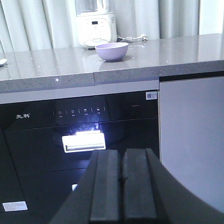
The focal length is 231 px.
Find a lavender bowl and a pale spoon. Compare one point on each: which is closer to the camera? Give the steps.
Lavender bowl: at (111, 51), depth: about 86.7 cm
Pale spoon: at (2, 61), depth: about 102.4 cm
Depths: 86.7 < 102.4
Closer: lavender bowl
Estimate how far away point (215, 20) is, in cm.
134.7
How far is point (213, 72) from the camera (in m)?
0.817
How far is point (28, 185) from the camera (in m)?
0.990
